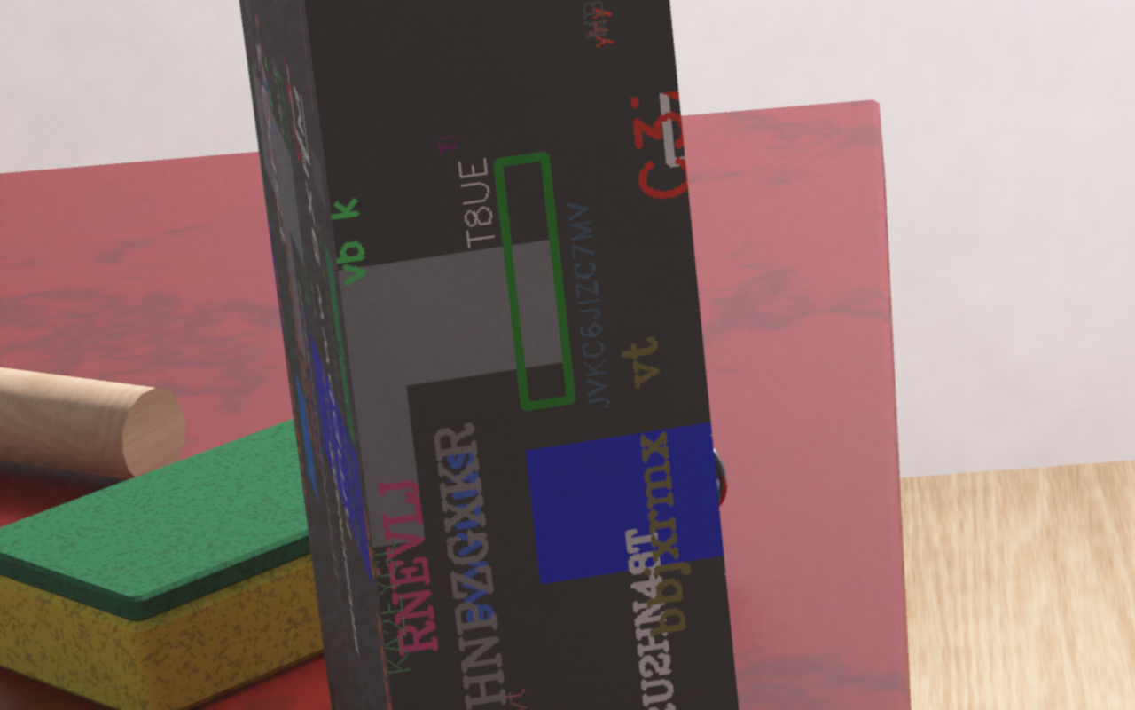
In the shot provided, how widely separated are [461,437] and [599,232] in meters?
0.04

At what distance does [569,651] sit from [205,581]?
0.23 metres

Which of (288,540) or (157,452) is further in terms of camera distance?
(157,452)

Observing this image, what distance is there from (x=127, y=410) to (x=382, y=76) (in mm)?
398

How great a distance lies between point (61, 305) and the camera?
1.23 meters

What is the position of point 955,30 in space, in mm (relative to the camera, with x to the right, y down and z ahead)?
(304, -254, 3218)

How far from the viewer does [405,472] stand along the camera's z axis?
686 millimetres

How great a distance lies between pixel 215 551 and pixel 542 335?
25.4 cm

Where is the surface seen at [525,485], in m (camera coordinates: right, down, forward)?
(-0.007, 0.022, 0.691)

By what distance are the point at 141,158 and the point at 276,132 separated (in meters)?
2.53

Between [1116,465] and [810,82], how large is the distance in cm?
40.1

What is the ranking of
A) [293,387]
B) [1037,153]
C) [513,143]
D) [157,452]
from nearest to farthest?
[513,143], [293,387], [157,452], [1037,153]

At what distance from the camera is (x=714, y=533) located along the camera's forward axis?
2.293ft

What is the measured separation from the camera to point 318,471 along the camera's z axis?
2.628 ft

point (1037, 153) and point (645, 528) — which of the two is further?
point (1037, 153)

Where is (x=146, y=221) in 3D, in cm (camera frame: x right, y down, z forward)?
(-13.4, -4.2, 130.8)

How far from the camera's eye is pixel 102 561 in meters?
0.92

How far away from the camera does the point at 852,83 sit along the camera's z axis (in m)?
3.24

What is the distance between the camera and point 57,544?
3.073 feet

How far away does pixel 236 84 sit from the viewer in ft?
10.72

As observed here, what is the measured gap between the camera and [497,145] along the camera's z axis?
67.3 centimetres

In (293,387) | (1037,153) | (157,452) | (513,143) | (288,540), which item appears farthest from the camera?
(1037,153)
